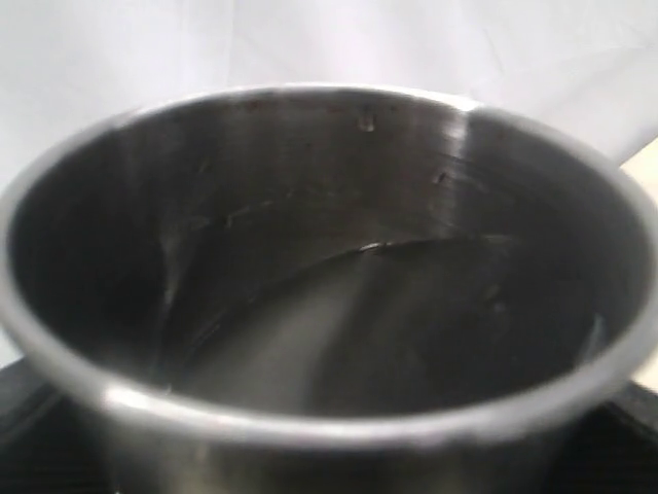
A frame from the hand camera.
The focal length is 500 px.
Query: In three-dimensional space, how far apart are point (x=409, y=23) and point (x=109, y=18)?
Result: 227 mm
Query: What's the z-distance of point (x=109, y=18) from the camera?
Result: 302 mm
Query: Quick one: point (x=247, y=70) nearer the lens than point (x=414, y=54)?
Result: yes
